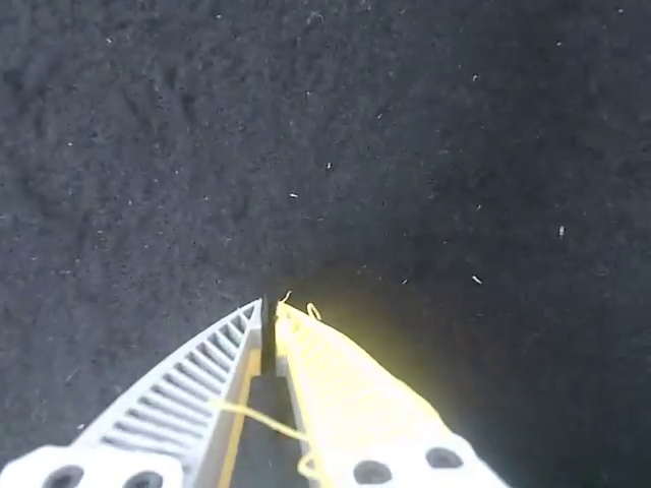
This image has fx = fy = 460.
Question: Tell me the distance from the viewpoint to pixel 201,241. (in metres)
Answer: Roughly 0.141 metres.

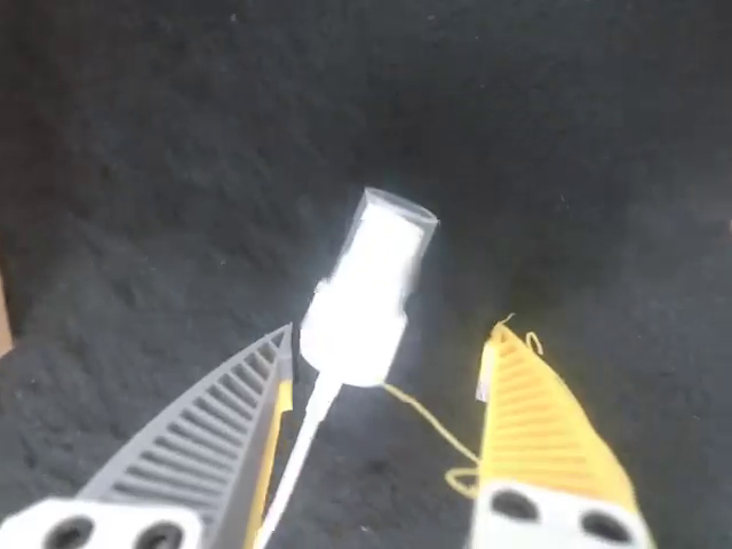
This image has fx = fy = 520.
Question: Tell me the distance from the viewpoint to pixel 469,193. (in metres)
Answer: Roughly 0.140 metres.

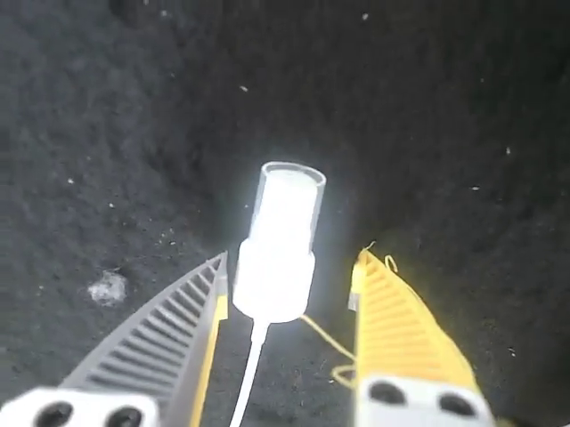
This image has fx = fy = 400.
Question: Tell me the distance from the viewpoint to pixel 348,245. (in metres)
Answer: Roughly 0.133 metres.

